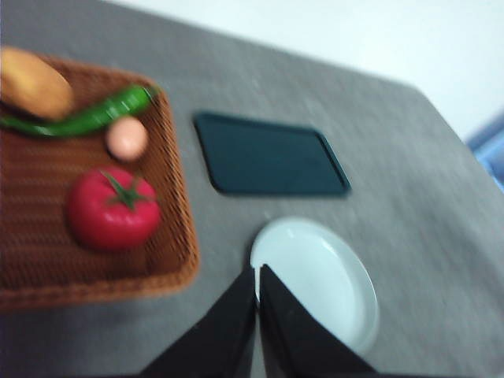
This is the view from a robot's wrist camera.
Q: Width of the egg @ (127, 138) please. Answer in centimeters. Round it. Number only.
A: 5
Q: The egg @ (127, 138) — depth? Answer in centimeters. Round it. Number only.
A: 41
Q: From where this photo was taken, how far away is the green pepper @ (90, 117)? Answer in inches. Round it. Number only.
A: 16
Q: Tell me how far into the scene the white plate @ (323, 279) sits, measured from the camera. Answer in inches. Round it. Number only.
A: 19
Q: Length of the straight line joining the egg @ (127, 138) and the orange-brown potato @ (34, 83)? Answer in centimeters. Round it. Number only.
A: 10
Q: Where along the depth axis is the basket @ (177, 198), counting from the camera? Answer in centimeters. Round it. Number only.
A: 37
